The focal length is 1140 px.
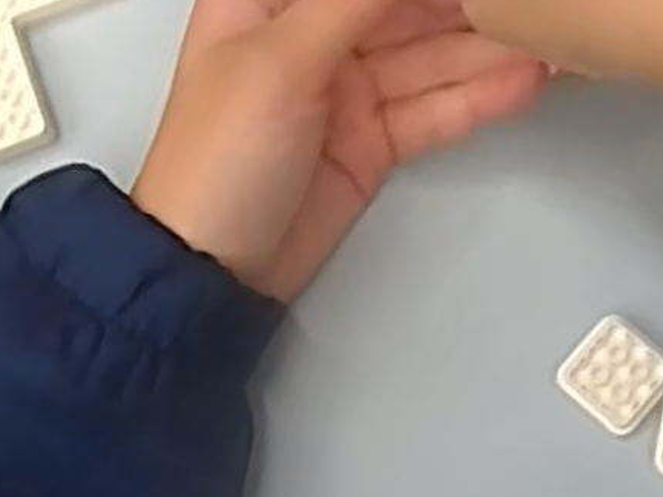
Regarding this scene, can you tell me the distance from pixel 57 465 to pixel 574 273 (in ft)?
0.500

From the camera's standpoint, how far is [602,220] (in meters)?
0.336

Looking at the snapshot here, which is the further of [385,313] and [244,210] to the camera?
[385,313]

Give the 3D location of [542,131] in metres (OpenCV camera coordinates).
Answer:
(0.065, -0.036, 0.345)

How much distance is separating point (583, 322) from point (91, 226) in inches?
5.53

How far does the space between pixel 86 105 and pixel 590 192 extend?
6.30 inches

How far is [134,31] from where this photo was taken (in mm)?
377

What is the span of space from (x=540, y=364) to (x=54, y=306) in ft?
0.442

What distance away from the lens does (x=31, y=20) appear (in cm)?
38.2

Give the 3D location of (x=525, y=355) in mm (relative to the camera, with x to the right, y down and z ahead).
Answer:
(58, 32, 333)

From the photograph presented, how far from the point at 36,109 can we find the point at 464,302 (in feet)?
0.475

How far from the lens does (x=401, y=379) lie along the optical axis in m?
0.337

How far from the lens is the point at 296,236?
12.91 inches

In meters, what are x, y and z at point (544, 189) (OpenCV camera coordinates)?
(0.065, -0.018, 0.342)

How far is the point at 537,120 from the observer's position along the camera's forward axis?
13.59 inches

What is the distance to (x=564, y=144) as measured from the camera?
342 millimetres

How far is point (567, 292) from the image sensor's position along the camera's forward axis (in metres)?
0.335

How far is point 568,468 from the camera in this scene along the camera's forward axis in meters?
0.323
